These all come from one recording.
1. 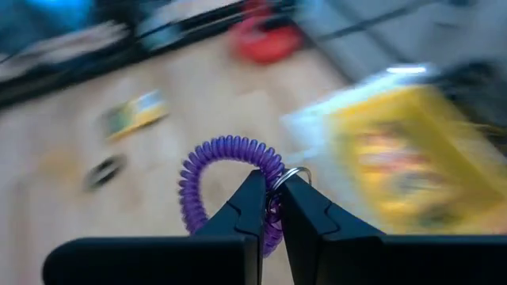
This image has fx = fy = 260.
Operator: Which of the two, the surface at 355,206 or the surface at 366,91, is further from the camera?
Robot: surface at 366,91
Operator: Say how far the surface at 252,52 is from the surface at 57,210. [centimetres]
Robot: 46.4
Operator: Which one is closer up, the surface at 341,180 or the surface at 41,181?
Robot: surface at 341,180
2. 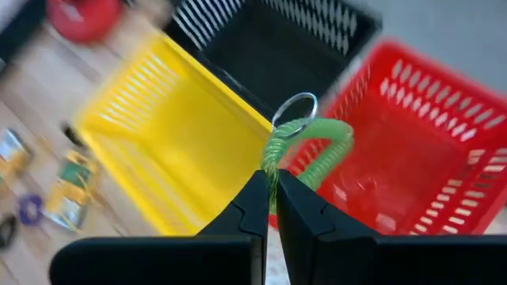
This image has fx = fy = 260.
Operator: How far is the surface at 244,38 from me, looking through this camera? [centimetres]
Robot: 26.5
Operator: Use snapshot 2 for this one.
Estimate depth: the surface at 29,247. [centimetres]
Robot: 43.1
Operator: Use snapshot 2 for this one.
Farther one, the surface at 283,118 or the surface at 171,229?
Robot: surface at 283,118
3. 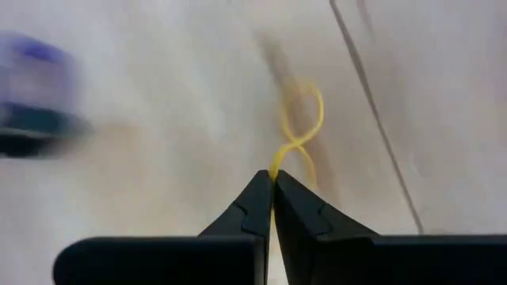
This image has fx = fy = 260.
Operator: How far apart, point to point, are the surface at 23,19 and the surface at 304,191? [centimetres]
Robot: 19.7
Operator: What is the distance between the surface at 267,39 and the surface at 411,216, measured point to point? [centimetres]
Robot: 12.7
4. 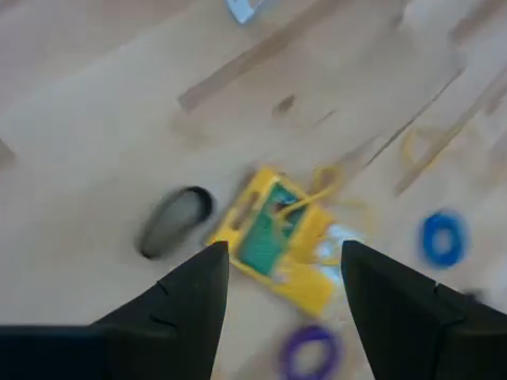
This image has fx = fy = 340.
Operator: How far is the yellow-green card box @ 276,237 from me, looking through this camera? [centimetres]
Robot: 24.3
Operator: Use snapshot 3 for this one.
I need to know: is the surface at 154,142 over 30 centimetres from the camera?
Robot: no
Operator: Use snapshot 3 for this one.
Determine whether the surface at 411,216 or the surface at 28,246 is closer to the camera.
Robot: surface at 411,216
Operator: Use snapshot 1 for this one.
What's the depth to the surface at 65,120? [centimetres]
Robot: 50.8
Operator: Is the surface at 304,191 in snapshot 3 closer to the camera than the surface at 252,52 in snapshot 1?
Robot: yes
